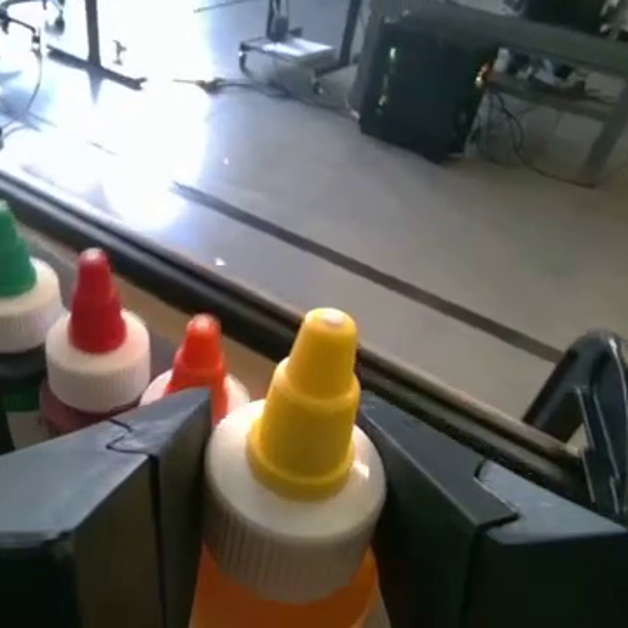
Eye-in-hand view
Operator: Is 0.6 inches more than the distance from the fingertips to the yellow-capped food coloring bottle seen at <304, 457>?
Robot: No
